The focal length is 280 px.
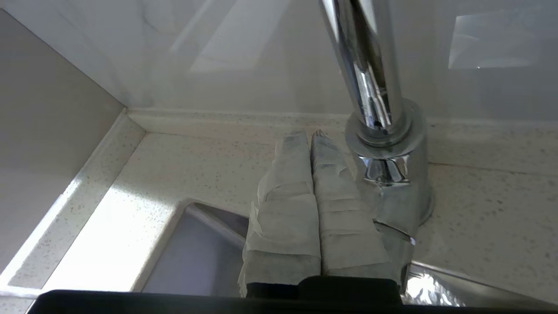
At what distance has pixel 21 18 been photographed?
0.35m

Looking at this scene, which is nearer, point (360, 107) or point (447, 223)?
point (360, 107)

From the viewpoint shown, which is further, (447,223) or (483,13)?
(447,223)

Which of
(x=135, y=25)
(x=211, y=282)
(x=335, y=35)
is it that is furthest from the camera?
(x=211, y=282)

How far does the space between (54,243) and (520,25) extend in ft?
1.78

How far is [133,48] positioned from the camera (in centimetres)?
31.5

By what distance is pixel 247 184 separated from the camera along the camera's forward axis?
0.33 m

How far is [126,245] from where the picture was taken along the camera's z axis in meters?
0.36

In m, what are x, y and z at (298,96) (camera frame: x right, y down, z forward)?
(0.017, -0.058, 0.271)

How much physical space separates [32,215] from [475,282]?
513mm

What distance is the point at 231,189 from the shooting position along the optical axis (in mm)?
336

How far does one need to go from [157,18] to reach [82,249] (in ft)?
1.09

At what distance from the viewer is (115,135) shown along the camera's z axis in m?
0.45

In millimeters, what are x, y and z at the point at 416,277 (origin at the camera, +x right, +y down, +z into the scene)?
(109, 97, 225)

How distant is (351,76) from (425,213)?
0.15m

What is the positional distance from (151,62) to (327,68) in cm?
21.0

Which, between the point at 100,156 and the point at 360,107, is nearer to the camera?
the point at 360,107

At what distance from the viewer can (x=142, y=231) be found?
1.194 ft

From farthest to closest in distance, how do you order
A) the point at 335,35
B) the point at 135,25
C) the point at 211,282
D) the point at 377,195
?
the point at 211,282
the point at 135,25
the point at 377,195
the point at 335,35

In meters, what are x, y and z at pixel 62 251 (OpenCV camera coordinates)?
(-0.310, 0.135, 0.399)

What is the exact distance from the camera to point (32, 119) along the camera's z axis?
37.4 cm

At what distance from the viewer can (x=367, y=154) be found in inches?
6.53

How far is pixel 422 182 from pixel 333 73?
0.364ft
